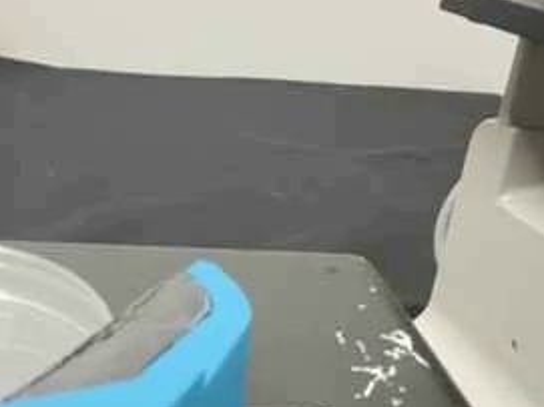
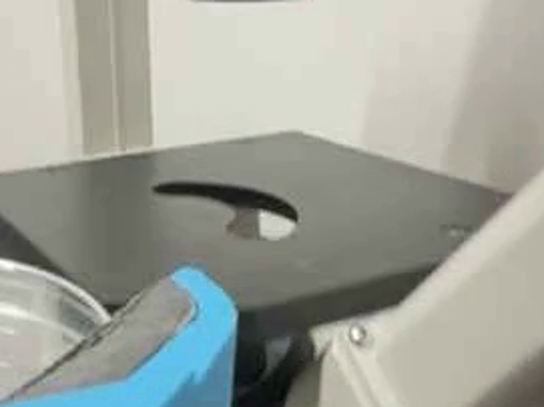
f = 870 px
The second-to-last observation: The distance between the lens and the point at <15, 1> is 1062mm.
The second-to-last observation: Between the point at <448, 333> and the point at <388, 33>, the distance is 678mm.
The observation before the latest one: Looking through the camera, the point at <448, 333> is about 471mm away.
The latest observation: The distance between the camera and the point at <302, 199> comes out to 354mm.
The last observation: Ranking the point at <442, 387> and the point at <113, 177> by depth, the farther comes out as the point at <113, 177>.
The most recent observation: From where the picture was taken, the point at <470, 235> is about 305mm away.
